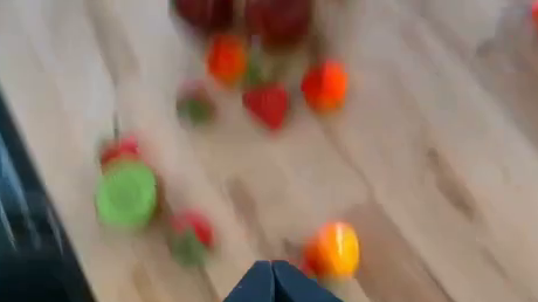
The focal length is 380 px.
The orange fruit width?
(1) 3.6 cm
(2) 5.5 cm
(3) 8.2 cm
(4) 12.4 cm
(1)
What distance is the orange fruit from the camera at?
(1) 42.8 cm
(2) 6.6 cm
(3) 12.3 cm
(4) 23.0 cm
(4)
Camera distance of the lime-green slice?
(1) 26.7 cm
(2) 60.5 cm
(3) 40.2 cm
(1)
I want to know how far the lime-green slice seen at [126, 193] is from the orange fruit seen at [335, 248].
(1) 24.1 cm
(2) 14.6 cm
(2)
